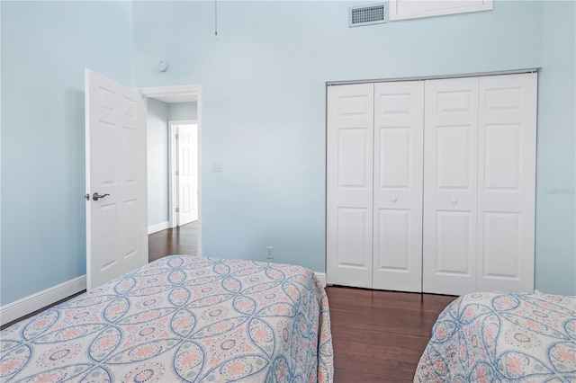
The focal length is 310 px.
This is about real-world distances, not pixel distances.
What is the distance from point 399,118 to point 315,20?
123 centimetres

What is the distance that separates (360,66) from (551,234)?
211 cm

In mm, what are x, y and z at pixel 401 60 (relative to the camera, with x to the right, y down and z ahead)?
(1036, -1191, 2777)

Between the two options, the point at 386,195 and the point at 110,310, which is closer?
the point at 110,310

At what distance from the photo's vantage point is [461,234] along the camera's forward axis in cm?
277

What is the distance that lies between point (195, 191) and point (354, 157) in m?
4.64

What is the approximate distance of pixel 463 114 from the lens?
8.91 ft

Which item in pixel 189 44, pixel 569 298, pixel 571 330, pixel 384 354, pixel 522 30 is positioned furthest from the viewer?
pixel 189 44

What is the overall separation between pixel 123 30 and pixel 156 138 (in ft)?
8.63

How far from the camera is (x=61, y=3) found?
103 inches

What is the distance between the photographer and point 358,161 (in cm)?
292

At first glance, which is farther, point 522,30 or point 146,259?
point 146,259

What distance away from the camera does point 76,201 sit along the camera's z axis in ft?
9.20

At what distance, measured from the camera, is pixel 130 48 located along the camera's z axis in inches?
131

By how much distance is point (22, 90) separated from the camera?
91.1 inches

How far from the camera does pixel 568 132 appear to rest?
87.9 inches

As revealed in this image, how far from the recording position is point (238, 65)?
122 inches

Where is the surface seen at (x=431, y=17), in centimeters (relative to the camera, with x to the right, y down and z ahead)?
(127, -154, 271)

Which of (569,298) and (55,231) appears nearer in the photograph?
(569,298)

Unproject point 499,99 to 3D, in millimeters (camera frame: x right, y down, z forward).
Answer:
(1832, -801, 2650)

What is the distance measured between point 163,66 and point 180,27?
45 centimetres

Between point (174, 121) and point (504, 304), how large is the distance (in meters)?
5.95

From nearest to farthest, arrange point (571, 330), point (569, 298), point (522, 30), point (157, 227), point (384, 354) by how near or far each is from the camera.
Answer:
point (571, 330) → point (569, 298) → point (384, 354) → point (522, 30) → point (157, 227)
